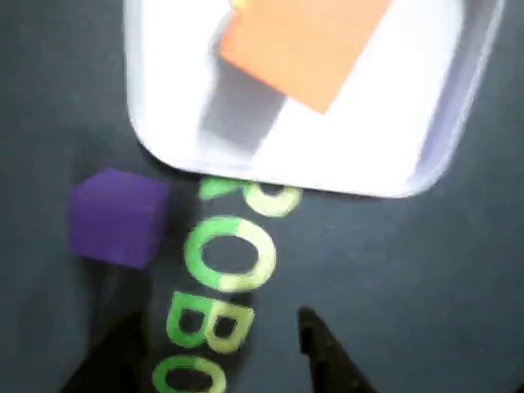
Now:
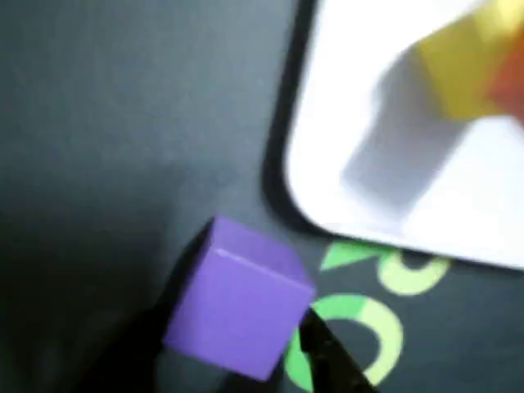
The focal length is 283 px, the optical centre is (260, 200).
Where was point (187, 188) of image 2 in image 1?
[83, 146]
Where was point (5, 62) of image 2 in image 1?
out of view
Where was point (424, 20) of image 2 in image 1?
out of view
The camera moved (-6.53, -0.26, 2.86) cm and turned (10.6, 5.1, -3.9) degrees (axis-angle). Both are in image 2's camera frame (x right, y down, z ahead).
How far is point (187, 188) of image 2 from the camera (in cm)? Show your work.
Match in image 1: (83, 146)
Lens distortion: small
With the camera's turn undone = (83, 146) rotated by (-10.6, -5.1, 3.9) degrees = (53, 184)
Parallax in x = 53 - 187 = -134 px
Pixels from centre = 53 - 260 = -207 px
Depth = (focal length * move right - pixels from centre * move ahead) / parallax = (283 * (-6.53) - (-207) * 2.86) / (-134) = (-1847.99 - (-592.02)) / (-134) = -1255.97 / (-134) = 9.4 cm
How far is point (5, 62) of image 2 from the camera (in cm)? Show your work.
Match in image 1: out of view, so can't triangulate
Estimated depth ~ 8.2 cm
